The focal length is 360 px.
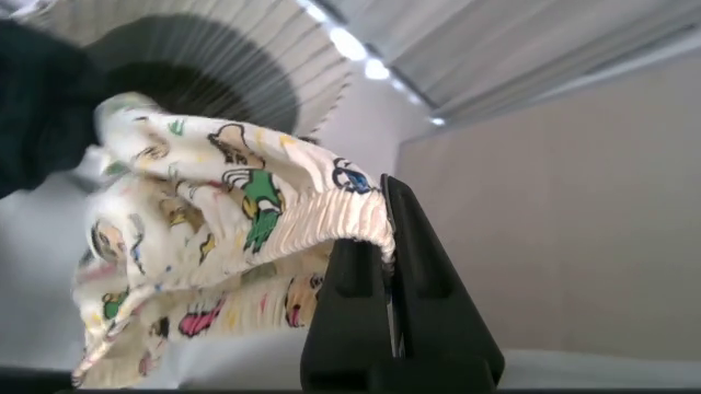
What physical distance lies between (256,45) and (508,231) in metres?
0.811

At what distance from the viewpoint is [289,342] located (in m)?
0.945

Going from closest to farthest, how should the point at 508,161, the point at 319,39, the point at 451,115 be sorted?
the point at 319,39
the point at 508,161
the point at 451,115

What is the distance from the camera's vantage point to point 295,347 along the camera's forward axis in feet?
3.117

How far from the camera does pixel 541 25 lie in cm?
128.0

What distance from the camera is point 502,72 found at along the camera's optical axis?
1.450 m

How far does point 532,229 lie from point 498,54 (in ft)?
2.612

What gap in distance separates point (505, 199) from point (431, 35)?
68.4 centimetres

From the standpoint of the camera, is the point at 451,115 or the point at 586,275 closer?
the point at 586,275

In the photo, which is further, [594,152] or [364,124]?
[364,124]

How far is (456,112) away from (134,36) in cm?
135.6

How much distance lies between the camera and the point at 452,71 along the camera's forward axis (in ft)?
4.905

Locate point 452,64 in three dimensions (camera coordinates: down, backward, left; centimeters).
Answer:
(-55.5, -146.3, -43.1)

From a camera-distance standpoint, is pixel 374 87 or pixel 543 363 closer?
pixel 543 363

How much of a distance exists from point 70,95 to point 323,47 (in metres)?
0.444

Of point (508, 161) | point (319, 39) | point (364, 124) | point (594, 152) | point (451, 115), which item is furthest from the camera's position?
point (451, 115)

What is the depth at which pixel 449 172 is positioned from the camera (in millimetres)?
1233

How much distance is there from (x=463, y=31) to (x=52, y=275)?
4.682 feet

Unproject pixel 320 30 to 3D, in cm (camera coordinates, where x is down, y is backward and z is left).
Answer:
(-31.3, -65.8, 5.3)

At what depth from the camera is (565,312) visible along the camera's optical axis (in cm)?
82.9

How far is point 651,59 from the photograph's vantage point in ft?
3.136

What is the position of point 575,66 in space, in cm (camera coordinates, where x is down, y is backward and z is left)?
(-49.5, -131.6, -85.1)

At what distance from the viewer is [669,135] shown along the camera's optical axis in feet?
2.724
